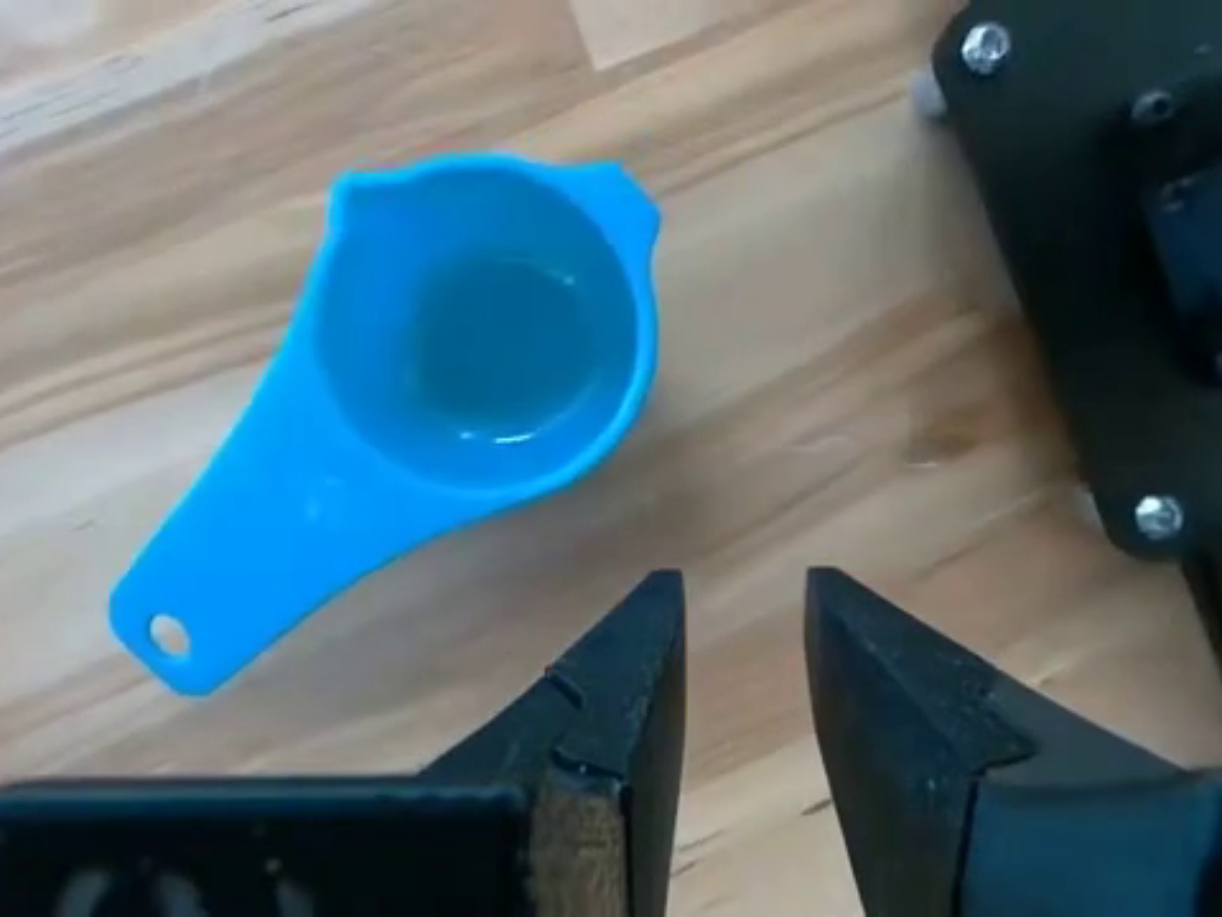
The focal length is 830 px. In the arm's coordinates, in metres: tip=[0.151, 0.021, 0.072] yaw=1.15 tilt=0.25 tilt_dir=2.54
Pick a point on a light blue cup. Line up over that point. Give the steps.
Light blue cup: at (459, 378)
Where the gripper would land: (701, 494)
Offset right in the image ≈ -0.051 m
Offset up in the image ≈ 0.029 m
Image right, in the arm's axes = (cos(yaw), sin(yaw)) = (cos(1.15), sin(1.15)) = (0.408, 0.913)
Image up, in the arm's axes = (-sin(yaw), cos(yaw)) = (-0.913, 0.408)
Move = offset right * image right + offset up * image up = -0.051 * (0.408, 0.913) + 0.029 * (-0.913, 0.408) = (-0.047, -0.035) m
New position = tip + move = (0.151, 0.021) + (-0.047, -0.035) = (0.104, -0.014) m
Length of the move = sqrt((-0.047)^2 + (-0.035)^2) = 0.059 m
Lined up before the move (within 0.02 m)? 0.059 >= 0.02, so no
